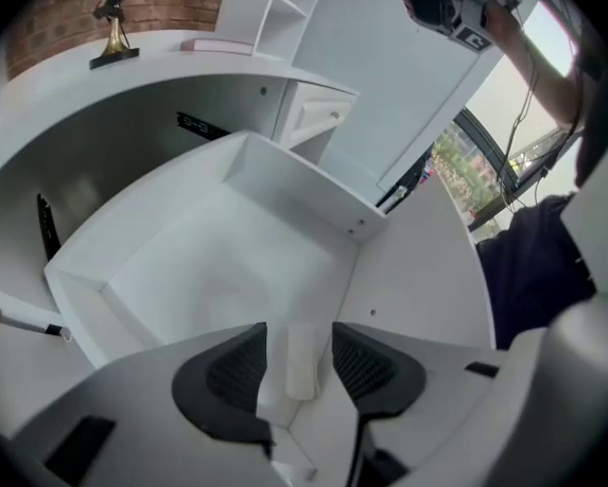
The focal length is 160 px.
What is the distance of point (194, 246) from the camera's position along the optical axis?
0.190 meters

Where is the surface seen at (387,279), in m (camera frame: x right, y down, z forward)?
(0.099, 0.043, 0.175)

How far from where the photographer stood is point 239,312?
178 mm

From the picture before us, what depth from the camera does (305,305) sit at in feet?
0.702

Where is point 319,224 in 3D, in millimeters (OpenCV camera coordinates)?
(29, -35, 291)

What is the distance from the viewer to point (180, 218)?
200 mm

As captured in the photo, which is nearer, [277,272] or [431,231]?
[431,231]

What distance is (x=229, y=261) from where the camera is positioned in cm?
20.1

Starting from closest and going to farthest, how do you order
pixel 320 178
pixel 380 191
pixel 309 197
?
pixel 320 178, pixel 309 197, pixel 380 191

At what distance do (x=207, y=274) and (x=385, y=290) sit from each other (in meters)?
0.216

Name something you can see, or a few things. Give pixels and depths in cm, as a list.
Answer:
- open white desk drawer (190, 259): 18.1 cm

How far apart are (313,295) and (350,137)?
43.58 inches

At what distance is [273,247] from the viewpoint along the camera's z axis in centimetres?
23.7

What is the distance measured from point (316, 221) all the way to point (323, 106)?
29.7 cm

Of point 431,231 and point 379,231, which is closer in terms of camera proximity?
point 431,231

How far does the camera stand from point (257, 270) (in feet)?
0.695

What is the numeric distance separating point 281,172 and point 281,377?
0.304 metres

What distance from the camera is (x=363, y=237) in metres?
0.288
